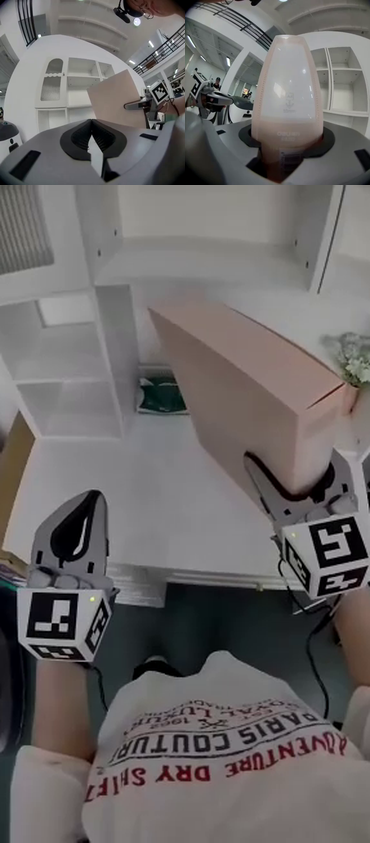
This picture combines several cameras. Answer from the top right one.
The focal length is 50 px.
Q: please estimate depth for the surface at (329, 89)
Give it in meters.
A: around 0.25 meters
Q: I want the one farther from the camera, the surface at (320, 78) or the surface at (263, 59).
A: the surface at (263, 59)
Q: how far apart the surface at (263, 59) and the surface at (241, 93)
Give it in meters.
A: around 4.51 meters
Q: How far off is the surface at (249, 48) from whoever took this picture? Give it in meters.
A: around 1.24 meters
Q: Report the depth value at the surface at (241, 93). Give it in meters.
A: around 4.81 meters
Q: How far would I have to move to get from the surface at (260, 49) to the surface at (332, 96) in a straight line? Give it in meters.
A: around 2.04 meters
